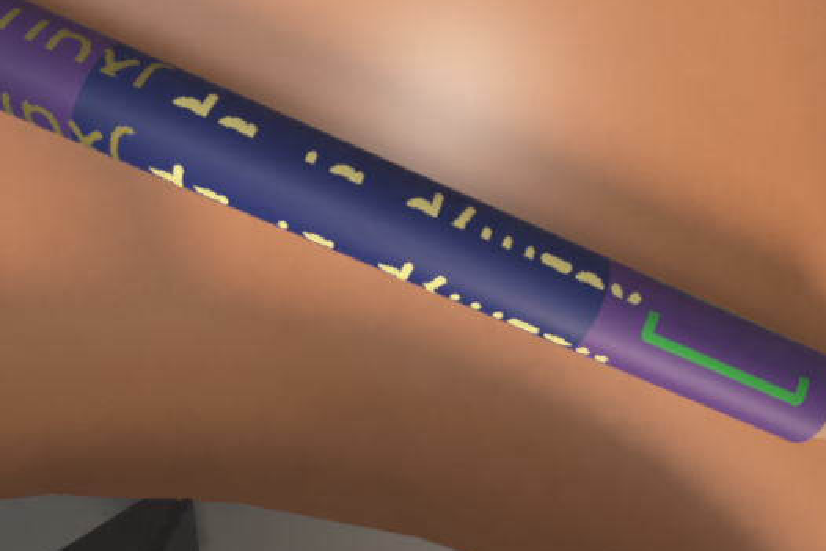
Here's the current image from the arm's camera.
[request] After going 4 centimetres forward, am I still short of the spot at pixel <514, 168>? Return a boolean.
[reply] False
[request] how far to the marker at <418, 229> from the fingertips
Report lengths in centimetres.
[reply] It measures 4.0 centimetres.
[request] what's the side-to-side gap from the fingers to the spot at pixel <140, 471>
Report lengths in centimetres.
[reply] About 5.7 centimetres to the left.
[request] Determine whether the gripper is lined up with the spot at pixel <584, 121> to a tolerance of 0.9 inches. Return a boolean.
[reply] False
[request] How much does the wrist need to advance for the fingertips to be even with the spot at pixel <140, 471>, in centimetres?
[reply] 1.8 centimetres.
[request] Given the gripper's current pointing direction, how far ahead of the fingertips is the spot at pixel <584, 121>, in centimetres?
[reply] Around 1.8 centimetres forward.
